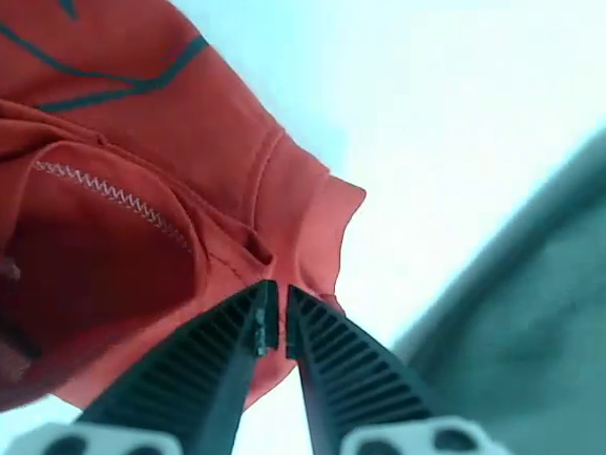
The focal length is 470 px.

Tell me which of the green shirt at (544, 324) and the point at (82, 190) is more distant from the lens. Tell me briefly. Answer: The green shirt at (544, 324) is further away.
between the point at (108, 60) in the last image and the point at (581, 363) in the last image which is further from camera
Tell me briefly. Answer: It's the point at (581, 363) in the last image.
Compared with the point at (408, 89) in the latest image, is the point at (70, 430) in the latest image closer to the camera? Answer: Yes.
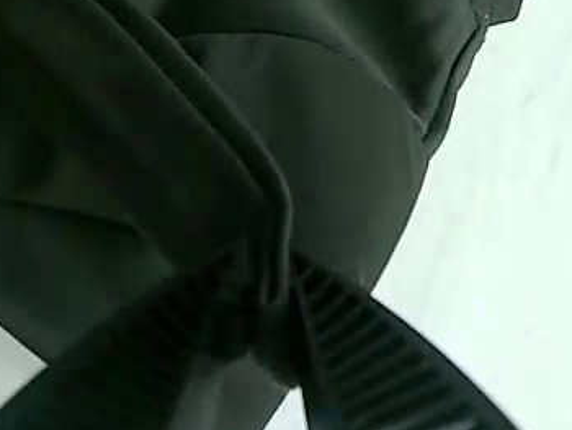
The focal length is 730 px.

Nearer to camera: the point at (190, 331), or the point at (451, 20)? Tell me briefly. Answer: It's the point at (190, 331).
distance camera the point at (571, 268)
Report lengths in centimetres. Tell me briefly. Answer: Roughly 25.7 cm.
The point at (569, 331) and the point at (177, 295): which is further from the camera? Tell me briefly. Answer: The point at (569, 331) is the farther one.
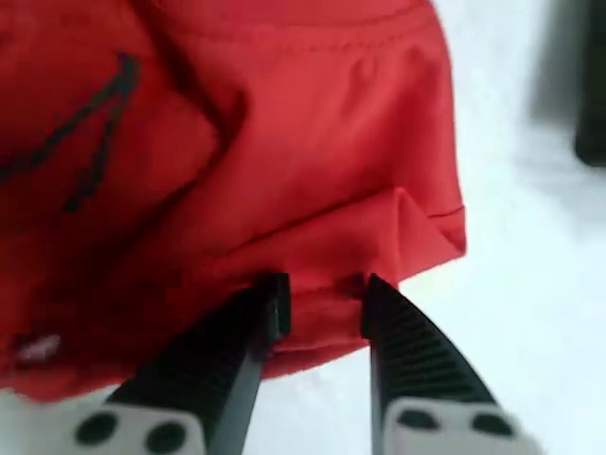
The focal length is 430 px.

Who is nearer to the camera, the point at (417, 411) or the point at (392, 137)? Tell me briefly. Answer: The closer one is the point at (417, 411).
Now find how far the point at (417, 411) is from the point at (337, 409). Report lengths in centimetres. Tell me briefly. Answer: 9.9 cm
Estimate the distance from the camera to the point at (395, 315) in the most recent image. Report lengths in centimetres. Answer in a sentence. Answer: The camera is 11.0 cm from the point at (395, 315) in the most recent image.
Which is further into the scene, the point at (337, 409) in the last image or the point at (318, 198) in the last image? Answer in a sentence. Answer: The farther one is the point at (337, 409) in the last image.
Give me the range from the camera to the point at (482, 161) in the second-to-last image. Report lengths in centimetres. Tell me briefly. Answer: About 25.0 cm from the camera.
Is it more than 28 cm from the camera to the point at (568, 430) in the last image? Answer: No.
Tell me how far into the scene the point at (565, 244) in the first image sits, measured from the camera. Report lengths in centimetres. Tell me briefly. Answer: 16.2 cm, roughly.
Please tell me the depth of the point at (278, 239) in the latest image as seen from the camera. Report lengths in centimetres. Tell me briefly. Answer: I'd estimate 12.5 cm.
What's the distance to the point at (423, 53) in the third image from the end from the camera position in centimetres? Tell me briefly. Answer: I'd say 15.0 cm.
